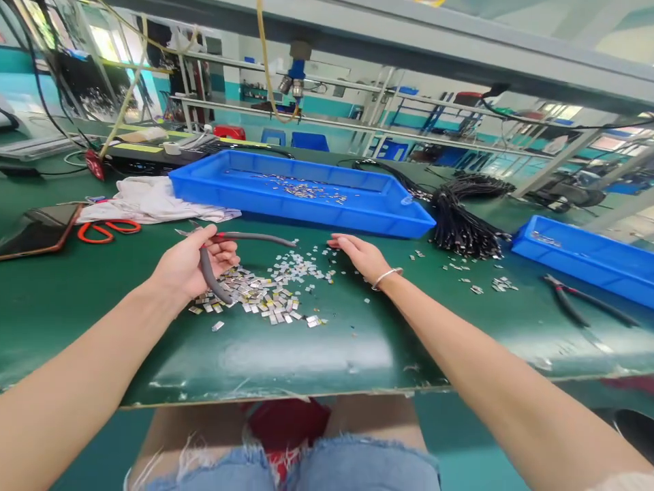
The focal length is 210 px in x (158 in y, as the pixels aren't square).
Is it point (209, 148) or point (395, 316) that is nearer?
point (395, 316)

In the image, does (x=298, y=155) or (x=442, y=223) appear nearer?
(x=442, y=223)

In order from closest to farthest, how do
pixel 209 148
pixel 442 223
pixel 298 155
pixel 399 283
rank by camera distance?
pixel 399 283 < pixel 442 223 < pixel 209 148 < pixel 298 155

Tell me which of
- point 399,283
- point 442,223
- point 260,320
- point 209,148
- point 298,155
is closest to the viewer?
point 260,320

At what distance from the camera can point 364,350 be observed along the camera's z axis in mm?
274

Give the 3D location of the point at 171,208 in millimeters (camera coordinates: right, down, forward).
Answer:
(-301, -95, 390)

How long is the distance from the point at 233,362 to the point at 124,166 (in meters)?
0.66

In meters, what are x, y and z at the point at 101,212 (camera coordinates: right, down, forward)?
(-0.405, -0.079, 0.349)

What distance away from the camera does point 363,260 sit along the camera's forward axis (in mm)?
337

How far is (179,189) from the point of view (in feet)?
1.28

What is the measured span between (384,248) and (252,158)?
1.785 feet

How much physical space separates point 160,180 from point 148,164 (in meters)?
0.20

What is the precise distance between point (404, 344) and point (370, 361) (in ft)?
0.20

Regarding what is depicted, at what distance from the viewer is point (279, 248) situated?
0.41 meters

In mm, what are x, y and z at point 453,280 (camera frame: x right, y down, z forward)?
(239, 88, 433)

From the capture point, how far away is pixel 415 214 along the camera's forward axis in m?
0.54

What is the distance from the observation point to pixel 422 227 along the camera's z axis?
1.633 feet

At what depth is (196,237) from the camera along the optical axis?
24.8 cm

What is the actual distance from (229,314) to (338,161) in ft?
3.19

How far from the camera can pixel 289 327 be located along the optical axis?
0.27 m

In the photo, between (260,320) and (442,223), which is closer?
(260,320)

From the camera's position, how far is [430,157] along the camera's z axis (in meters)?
4.22

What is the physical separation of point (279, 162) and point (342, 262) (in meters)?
0.51
